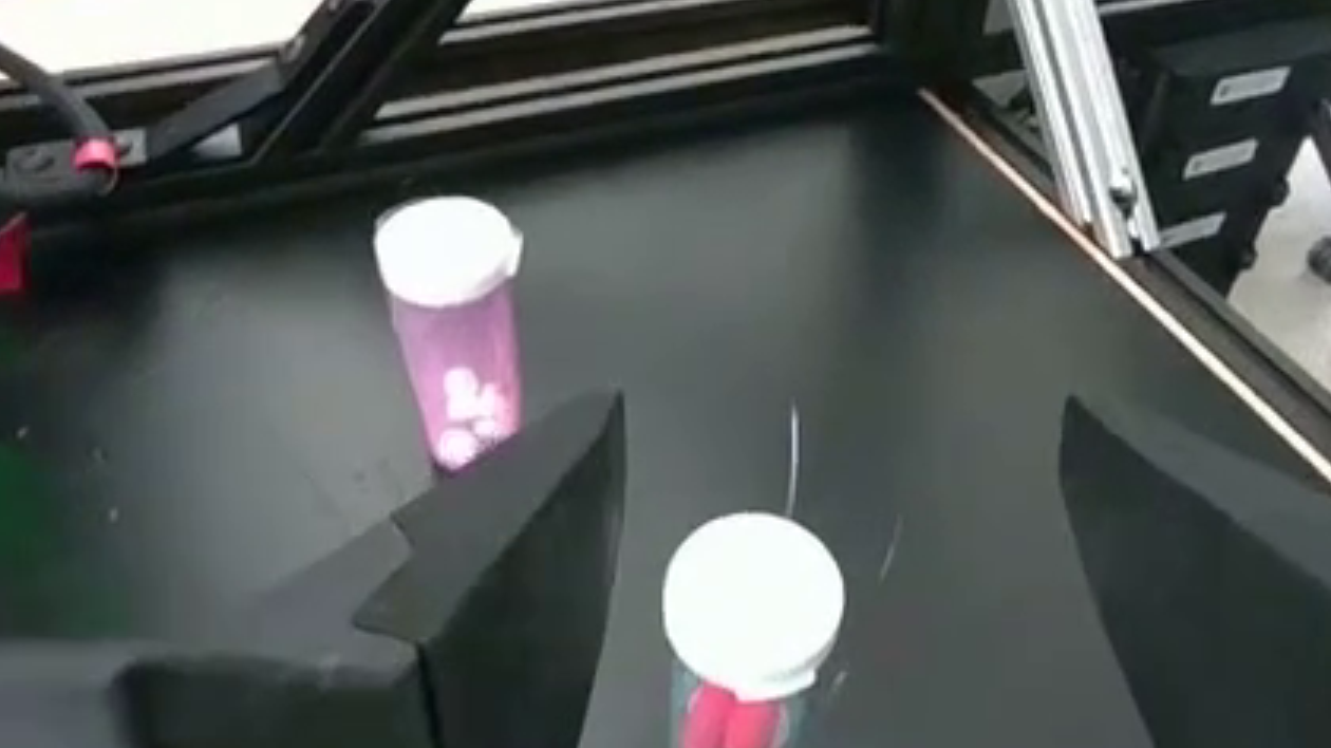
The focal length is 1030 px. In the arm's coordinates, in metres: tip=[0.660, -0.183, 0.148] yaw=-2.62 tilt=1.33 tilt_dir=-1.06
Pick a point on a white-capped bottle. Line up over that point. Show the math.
White-capped bottle: pixel (749, 686)
Spot straight below the gripper: (811, 718)
Gap right in the picture ~ -0.008 m
Gap up in the picture ~ 0.004 m
Picture right, in the arm's axes = (cos(yaw), sin(yaw)) = (cos(-2.62), sin(-2.62)) = (-0.867, -0.498)
Picture up, in the arm's axes = (-sin(yaw), cos(yaw)) = (0.498, -0.867)
Move = gap right * picture right + gap up * picture up = -0.008 * (-0.867, -0.498) + 0.004 * (0.498, -0.867) = (0.009, 0.001) m
Goal = tip + move = (0.660, -0.183) + (0.009, 0.001) = (0.669, -0.182) m
Length of the move = sqrt(0.009**2 + 0.001**2) = 0.009 m
Lined up before the move (within 0.02 m)? 0.009 < 0.02, so yes
